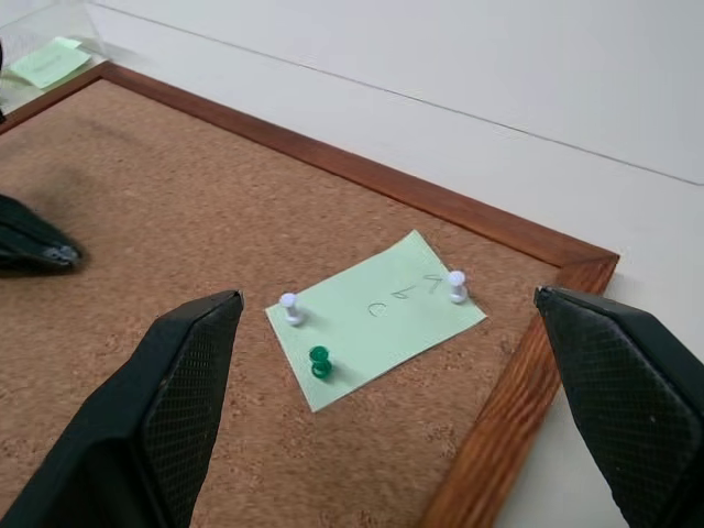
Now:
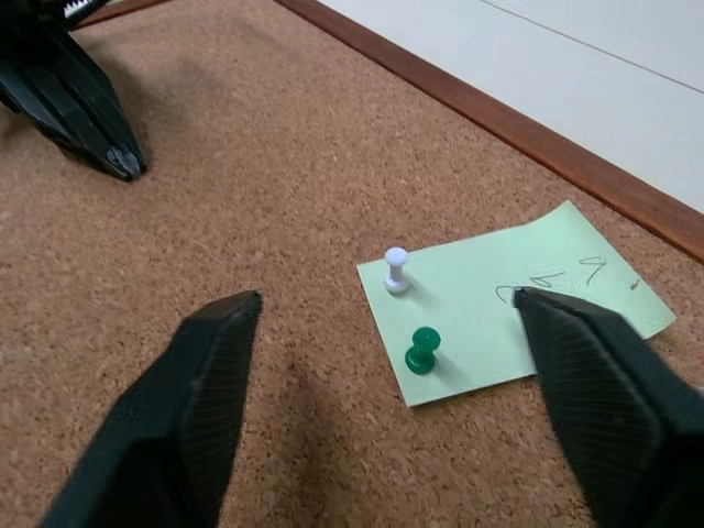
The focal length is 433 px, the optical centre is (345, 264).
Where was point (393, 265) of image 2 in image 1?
[287, 306]
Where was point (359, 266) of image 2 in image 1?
[267, 312]
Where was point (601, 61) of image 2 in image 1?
[418, 92]
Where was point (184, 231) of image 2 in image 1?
[119, 323]
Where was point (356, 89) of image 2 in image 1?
[231, 165]
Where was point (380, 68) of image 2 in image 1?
[246, 141]
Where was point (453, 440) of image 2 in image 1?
[357, 416]
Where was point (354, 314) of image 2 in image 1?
[270, 349]
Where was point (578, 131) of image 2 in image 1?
[410, 157]
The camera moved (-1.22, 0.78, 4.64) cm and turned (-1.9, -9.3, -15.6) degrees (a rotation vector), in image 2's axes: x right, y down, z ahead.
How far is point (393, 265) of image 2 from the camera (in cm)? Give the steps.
Same point in image 1: (287, 306)
Lens distortion: small
Without the rotation = (287, 306) rotated by (1.9, 9.3, 15.6) degrees = (350, 284)
Disparity in x = 350 - 393 = -43 px
Pixels from centre = 350 - 345 = 5 px
Depth = (focal length · move right - pixels from centre · move ahead) / disparity = (433 · (-1.22) - 5 · 4.64) / (-43) = (-528.26 - 23.2) / (-43) = -551.46 / (-43) = 12.8 cm
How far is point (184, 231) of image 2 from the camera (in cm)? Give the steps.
Same point in image 1: (119, 323)
Lens distortion: small
Without the rotation = (119, 323) rotated by (1.9, 9.3, 15.6) degrees = (197, 256)
Disparity in y = 256 - 231 = 25 px
Pixels from centre = 256 - 264 = -8 px
Depth = (focal length · move down - pixels from centre · move ahead) / disparity = (433 · 0.78 - (-8) · 4.64) / 25 = (337.74 - (-37.12)) / 25 = 374.86 / 25 = 15.0 cm
